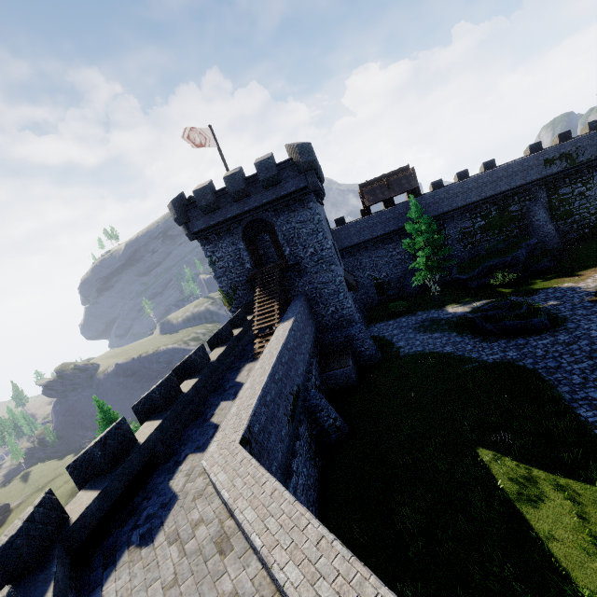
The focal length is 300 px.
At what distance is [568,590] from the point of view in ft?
27.9

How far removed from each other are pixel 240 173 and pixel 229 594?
21447 mm

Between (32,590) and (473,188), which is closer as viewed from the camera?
(32,590)

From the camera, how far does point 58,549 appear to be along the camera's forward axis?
263 inches

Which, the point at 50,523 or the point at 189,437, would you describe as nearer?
the point at 50,523

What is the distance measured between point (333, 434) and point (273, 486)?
36.2ft

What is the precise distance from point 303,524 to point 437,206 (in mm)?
35146

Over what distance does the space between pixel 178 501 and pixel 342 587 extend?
598 cm

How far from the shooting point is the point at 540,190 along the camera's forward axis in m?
32.1

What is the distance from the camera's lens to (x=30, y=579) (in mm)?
6145

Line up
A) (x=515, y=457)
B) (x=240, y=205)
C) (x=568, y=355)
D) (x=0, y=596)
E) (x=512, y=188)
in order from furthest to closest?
1. (x=512, y=188)
2. (x=240, y=205)
3. (x=568, y=355)
4. (x=515, y=457)
5. (x=0, y=596)

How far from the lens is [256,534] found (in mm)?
5273

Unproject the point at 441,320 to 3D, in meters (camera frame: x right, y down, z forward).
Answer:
(12.45, 1.91, 25.95)

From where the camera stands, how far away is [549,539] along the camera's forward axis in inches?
378

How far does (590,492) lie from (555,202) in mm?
33134

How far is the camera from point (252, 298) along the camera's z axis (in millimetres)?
24453

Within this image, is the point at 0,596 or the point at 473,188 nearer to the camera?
the point at 0,596

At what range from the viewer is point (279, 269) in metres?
21.7

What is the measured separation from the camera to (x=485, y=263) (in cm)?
2966

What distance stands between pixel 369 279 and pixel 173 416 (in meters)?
29.7

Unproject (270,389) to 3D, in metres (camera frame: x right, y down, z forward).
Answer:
(-1.06, 3.39, 11.14)

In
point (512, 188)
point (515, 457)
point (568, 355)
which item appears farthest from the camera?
point (512, 188)

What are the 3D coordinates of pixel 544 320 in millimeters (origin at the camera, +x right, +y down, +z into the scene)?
(15504, 1383, 18828)
